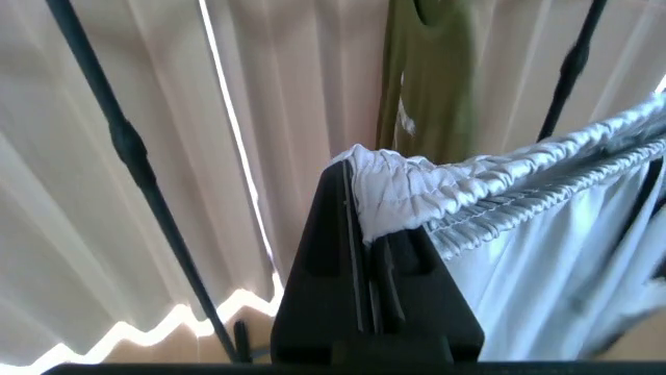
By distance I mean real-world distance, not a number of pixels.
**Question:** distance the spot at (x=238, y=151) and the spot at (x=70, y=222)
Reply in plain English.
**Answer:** Just about 0.389 meters.

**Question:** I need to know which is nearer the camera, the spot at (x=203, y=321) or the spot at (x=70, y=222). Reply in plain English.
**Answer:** The spot at (x=70, y=222) is in front.

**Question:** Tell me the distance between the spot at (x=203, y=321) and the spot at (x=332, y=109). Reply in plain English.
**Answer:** They're about 0.802 meters apart.

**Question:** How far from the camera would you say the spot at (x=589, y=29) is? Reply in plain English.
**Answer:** Around 0.600 meters.

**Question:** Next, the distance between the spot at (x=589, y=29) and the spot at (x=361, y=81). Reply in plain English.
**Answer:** Looks like 0.434 meters.

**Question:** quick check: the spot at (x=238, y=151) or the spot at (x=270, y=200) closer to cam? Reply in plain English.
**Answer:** The spot at (x=238, y=151), by the look of it.

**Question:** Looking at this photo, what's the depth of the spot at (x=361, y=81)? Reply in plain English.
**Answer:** Its depth is about 0.770 meters.

